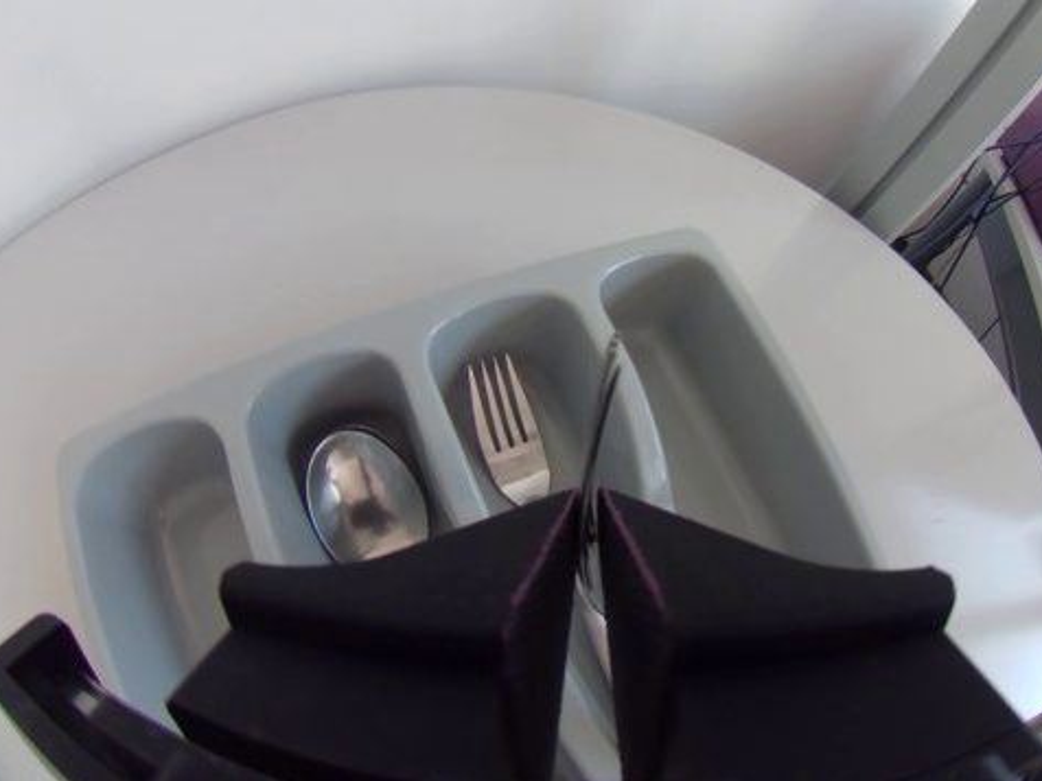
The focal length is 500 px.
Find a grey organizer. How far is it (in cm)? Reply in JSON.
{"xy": [180, 478], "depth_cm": 14.1}
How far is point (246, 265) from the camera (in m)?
0.211
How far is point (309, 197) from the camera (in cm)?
23.7
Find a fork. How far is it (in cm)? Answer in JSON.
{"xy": [506, 425], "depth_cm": 19.0}
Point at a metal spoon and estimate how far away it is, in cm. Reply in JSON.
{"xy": [364, 499], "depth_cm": 15.7}
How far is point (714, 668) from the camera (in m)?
0.040
